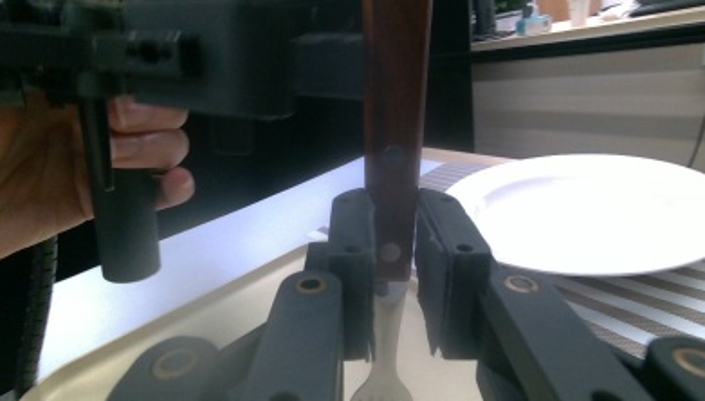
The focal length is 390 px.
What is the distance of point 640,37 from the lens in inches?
38.47

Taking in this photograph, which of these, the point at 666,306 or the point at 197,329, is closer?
the point at 666,306

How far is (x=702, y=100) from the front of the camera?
1.128m

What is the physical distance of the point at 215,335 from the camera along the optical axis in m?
0.307

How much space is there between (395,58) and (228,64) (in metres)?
0.032

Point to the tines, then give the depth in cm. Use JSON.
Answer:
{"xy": [381, 396], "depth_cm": 10.5}

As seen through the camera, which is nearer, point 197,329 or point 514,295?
point 514,295

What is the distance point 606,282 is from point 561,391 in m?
0.274

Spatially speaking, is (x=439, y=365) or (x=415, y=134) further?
(x=439, y=365)

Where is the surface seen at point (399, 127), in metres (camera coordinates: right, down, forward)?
(0.010, -0.015, 0.080)

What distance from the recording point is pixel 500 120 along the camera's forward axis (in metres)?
1.636

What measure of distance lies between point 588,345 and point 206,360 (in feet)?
0.168

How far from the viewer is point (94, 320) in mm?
369

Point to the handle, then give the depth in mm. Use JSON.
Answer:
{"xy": [395, 91], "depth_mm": 78}

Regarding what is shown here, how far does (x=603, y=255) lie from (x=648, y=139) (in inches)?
50.09

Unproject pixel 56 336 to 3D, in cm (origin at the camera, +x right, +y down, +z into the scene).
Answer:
(-27.1, 12.5, 36.0)

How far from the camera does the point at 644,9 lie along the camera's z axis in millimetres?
1309

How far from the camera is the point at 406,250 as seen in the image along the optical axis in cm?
9.1

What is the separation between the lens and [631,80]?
1.242 m
